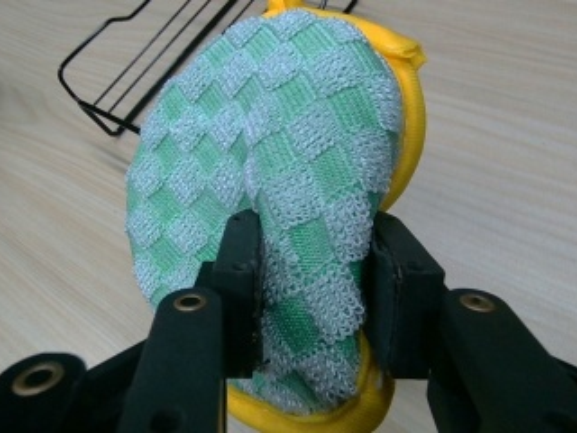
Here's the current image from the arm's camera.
Which one's further back, the spot at pixel (197,235) or the spot at pixel (246,278)? the spot at pixel (197,235)
Which one's further back, the spot at pixel (527,193) or the spot at pixel (314,147)? the spot at pixel (527,193)
Which one's further back, the spot at pixel (525,267) or the round pot holder located at (282,163)? the spot at pixel (525,267)
Which one's further back, the spot at pixel (242,82) or the spot at pixel (128,109)? the spot at pixel (128,109)
distance the spot at pixel (197,235) and the spot at pixel (128,109)
Measure in centimetres. 25.2 cm
